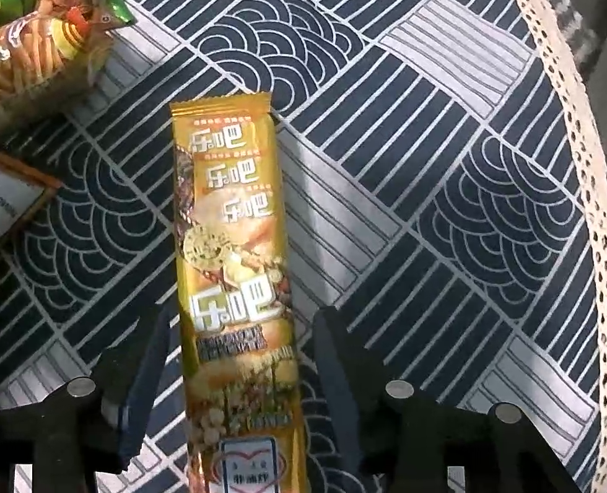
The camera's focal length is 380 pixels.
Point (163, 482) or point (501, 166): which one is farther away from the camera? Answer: point (501, 166)
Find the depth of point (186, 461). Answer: 13.5 cm
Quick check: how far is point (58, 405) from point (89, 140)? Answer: 14.6 cm
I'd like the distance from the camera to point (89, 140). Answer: 16.6 cm
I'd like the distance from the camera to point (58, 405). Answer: 6.5 cm
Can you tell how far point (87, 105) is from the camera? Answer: 16.8 cm
